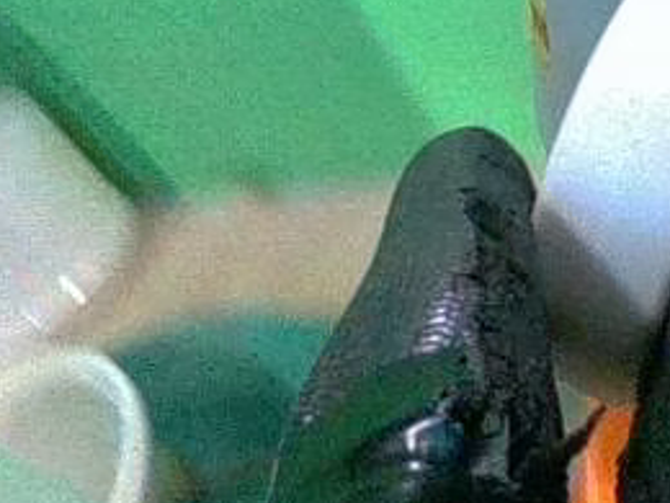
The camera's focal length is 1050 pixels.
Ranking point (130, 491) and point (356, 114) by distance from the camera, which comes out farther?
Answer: Point (356, 114) is deeper.
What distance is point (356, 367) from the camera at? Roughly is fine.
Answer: That's 7 centimetres.
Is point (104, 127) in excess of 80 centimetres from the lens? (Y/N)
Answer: N
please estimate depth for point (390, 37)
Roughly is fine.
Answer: The camera is 35 centimetres from point (390, 37).
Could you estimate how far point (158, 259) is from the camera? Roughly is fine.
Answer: About 51 centimetres from the camera.
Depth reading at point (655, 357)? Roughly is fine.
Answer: I'd estimate 8 centimetres.
